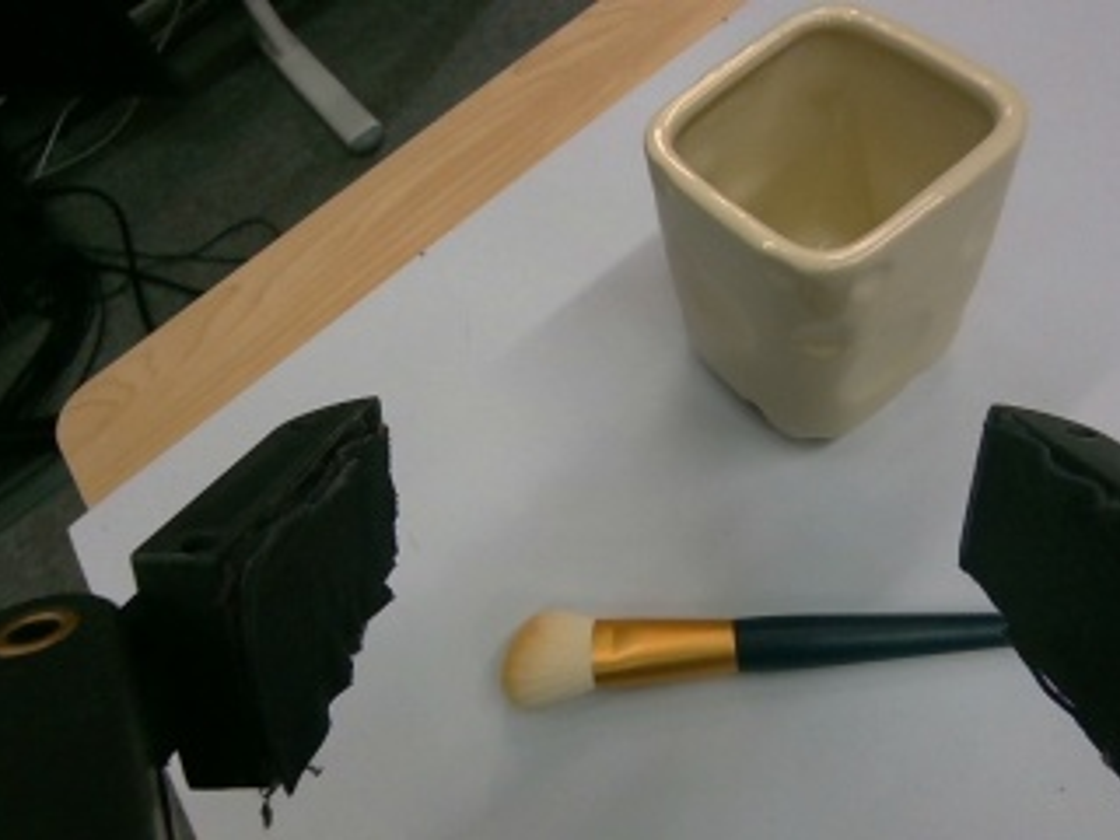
Input: Someone directly in front of the camera, looking back at it, wants to face the cream square cup. Should they turn left or right?
Output: left
Input: If the gold ferrule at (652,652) slid into the cream square cup, which way would the cream square cup get knocked from the camera's view, right or left?
Output: right
Input: Picture a shutter sliding up over the image from the bottom. Which gets covered first: the gold ferrule or the cream square cup?
Output: the gold ferrule
